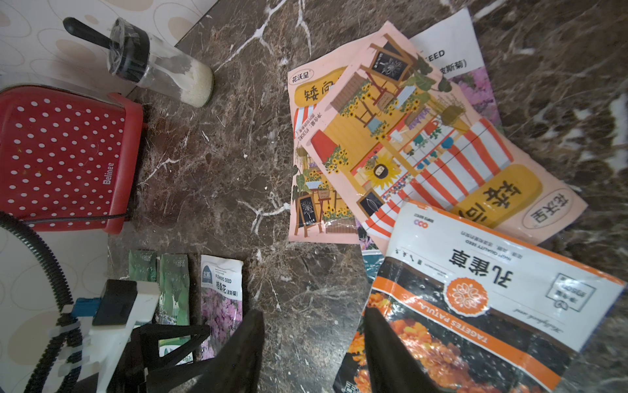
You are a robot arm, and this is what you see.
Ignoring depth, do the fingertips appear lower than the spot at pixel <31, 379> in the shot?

nope

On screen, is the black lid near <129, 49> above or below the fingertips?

above

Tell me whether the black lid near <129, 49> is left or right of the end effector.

left

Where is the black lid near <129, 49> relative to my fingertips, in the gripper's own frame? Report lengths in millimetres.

left by 216 / up by 115 / forward by 234

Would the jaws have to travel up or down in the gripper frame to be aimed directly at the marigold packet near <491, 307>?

down

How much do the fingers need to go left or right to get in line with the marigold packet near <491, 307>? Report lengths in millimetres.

right by 112

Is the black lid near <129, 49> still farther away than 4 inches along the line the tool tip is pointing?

yep

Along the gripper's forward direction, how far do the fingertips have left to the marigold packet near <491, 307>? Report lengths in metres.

0.033

